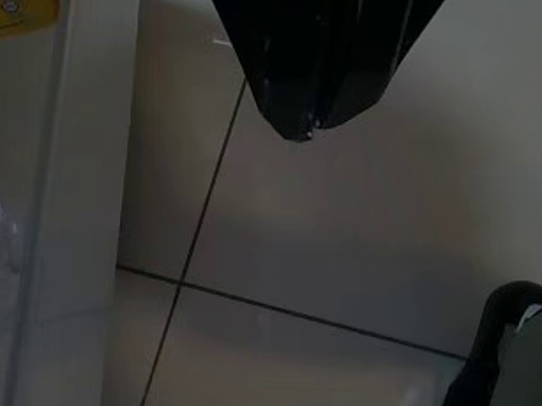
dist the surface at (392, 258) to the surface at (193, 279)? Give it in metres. 0.183 m.
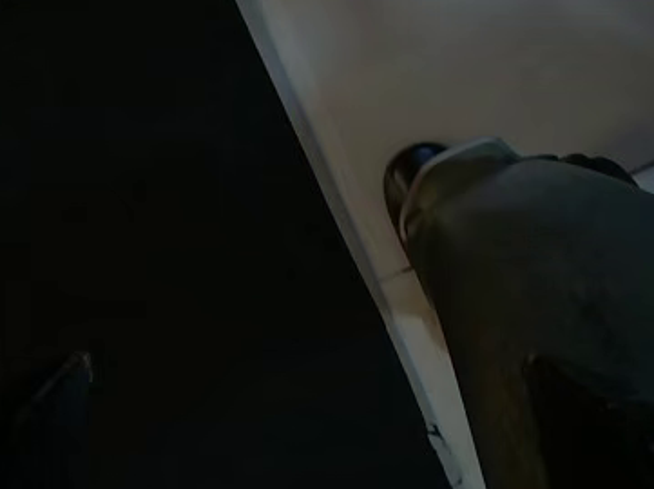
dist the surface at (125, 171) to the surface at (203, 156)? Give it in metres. 0.066 m.
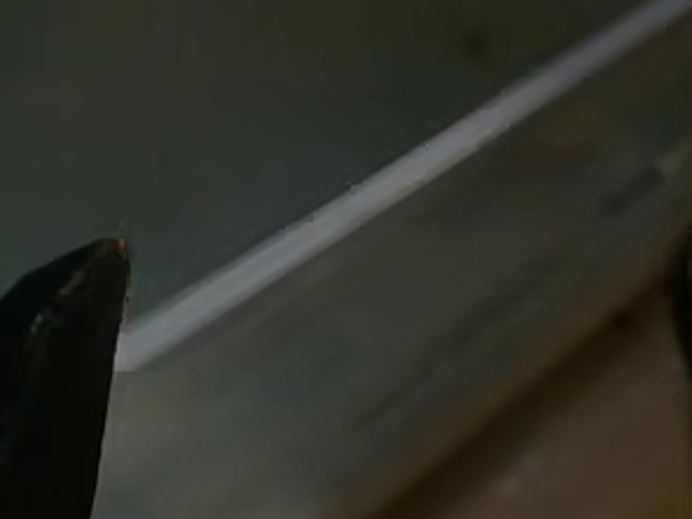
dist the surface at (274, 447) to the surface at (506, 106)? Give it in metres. 0.178 m.
